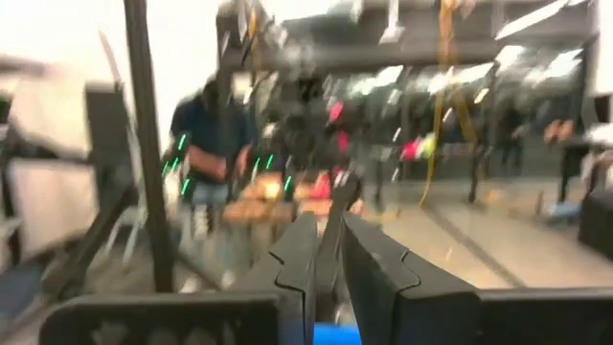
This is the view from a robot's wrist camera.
Under 0.8 m from the camera, the person near (214, 152)? Nope.
If you measured straight from the surface at (122, 172) to the surface at (97, 52) with a ruler, what would you get in m? Approx. 1.66 m.
What is the Euclidean distance between the surface at (491, 153) and the person near (214, 152) in m? Approx. 4.42 m.
I want to know how far the surface at (469, 61) is from the camera. Use m. Approx. 4.56 m.
How far does the camera sit from the surface at (473, 156) in m? Approx. 4.78 m.
Report the depth value at the surface at (122, 172). Use m. Approx. 2.61 m.
How far is the surface at (527, 192) from where the picture was taken in m? Approx. 4.66 m.
